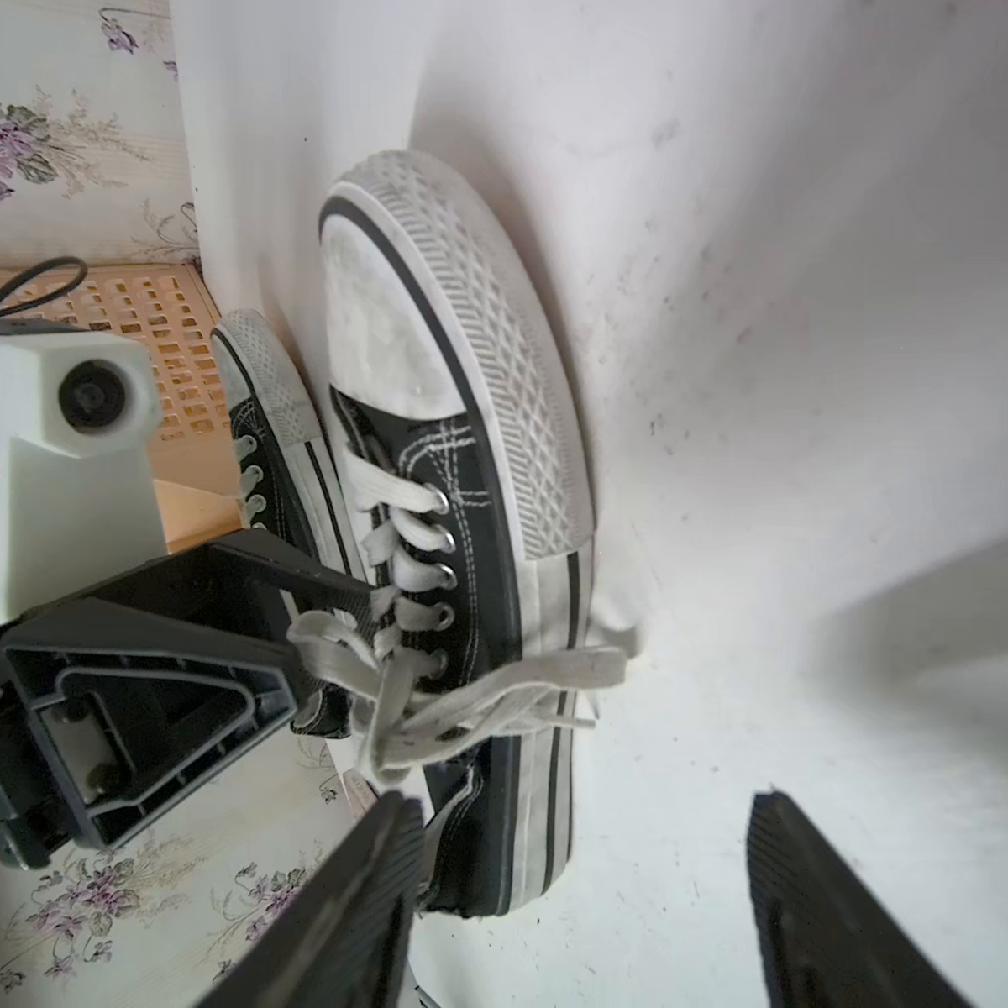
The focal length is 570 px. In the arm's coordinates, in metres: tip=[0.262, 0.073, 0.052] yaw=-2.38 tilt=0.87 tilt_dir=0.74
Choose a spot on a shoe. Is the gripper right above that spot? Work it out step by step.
Shoe: at (291, 491)
Where the gripper would land: (752, 680)
Offset right in the picture ≈ -0.288 m
Offset up in the picture ≈ -0.053 m (measured in the arm's xy plane; from this camera angle, the point appears above the landing spot)
Picture right, in the arm's axes = (cos(yaw), sin(yaw)) = (cos(-2.38), sin(-2.38)) = (-0.724, -0.690)
Picture up, in the arm's axes = (-sin(yaw), cos(yaw)) = (0.690, -0.724)
Move = offset right × picture right + offset up × picture up = -0.288 × (-0.724, -0.690) + (-0.053) × (0.690, -0.724) = (0.172, 0.237) m
Target = tip + move = (0.262, 0.073) + (0.172, 0.237) = (0.434, 0.310) m
Distance to move = √(0.172² + 0.237²) = 0.293 m
Lined up (within 0.02 m)? 0.293 ≥ 0.02, so no
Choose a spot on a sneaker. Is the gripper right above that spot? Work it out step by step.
Sneaker: at (430, 404)
Where the gripper would land: (752, 680)
Offset right in the picture ≈ -0.074 m
Offset up in the picture ≈ 0.048 m
Picture right, in the arm's axes = (cos(yaw), sin(yaw)) = (cos(-2.38), sin(-2.38)) = (-0.724, -0.690)
Picture up, in the arm's axes = (-sin(yaw), cos(yaw)) = (0.690, -0.724)
Move = offset right × picture right + offset up × picture up = -0.074 × (-0.724, -0.690) + 0.048 × (0.690, -0.724) = (0.087, 0.016) m
Target = tip + move = (0.262, 0.073) + (0.087, 0.016) = (0.349, 0.089) m
Distance to move = √(0.087² + 0.016²) = 0.088 m
Lined up (within 0.02 m)? 0.088 ≥ 0.02, so no
